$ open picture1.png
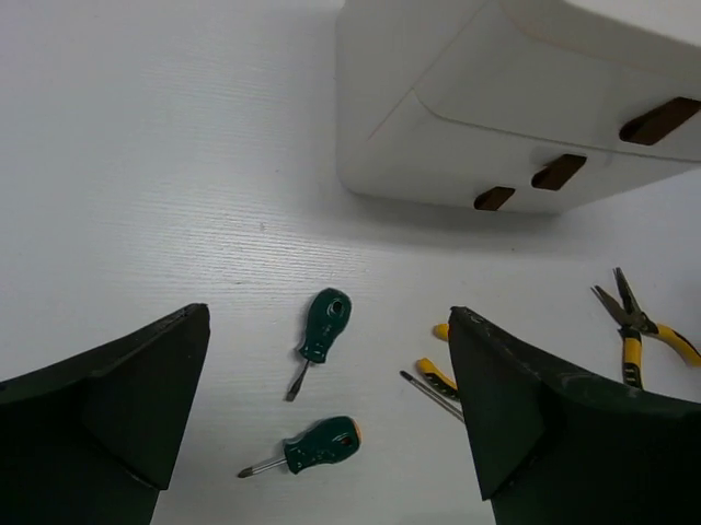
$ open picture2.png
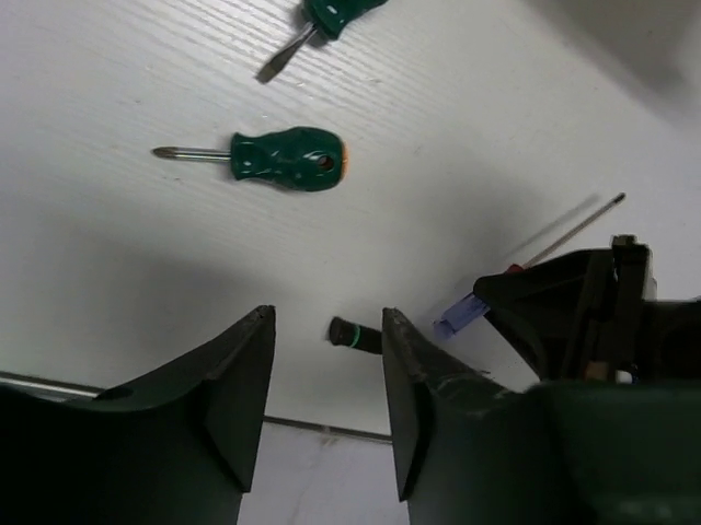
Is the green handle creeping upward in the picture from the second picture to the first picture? no
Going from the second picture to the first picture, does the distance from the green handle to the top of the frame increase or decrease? increase
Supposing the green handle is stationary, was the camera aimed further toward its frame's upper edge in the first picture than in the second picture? yes
